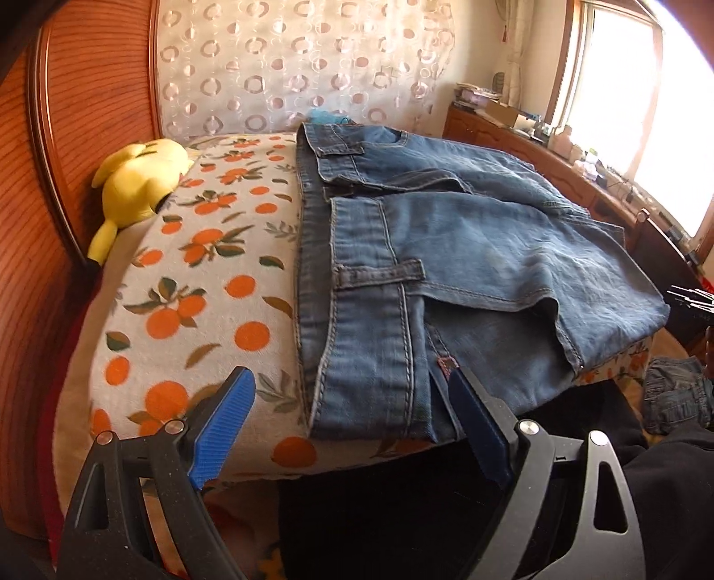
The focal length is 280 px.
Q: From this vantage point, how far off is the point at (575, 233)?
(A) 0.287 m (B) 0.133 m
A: (A)
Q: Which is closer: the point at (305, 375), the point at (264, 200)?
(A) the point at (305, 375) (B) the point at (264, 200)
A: (A)
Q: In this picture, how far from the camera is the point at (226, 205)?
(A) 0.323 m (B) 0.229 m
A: (B)
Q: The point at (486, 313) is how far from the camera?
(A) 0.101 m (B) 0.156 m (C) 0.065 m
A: (B)
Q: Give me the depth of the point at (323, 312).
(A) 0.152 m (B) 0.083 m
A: (A)
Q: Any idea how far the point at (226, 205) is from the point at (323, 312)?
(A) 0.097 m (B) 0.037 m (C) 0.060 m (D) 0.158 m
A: (D)
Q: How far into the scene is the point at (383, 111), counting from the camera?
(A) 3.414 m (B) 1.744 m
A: (B)
